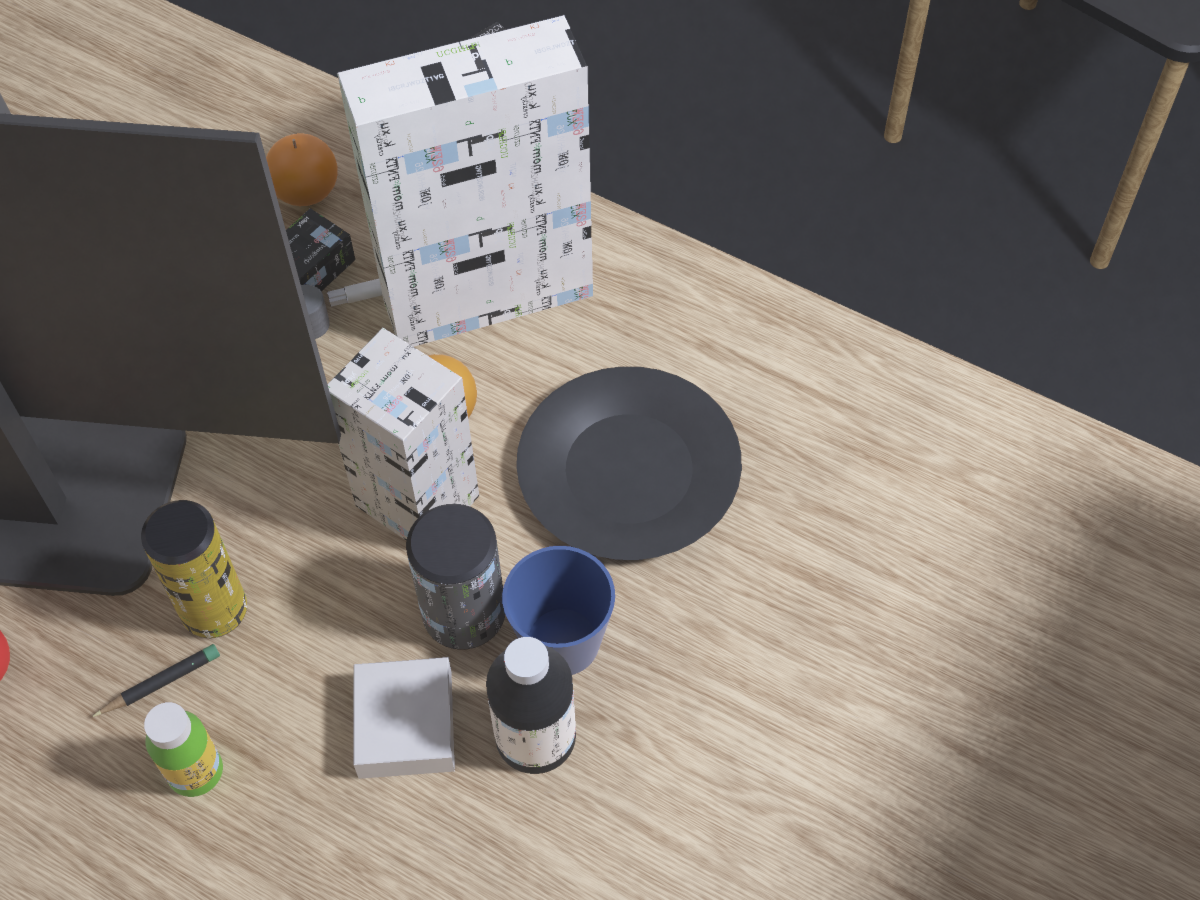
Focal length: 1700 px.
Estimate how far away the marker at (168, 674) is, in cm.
125.1
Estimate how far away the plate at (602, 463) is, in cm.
138.9
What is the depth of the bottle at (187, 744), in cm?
116.2
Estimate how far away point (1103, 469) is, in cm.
140.0
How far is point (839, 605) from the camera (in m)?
1.339
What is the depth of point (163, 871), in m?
1.235
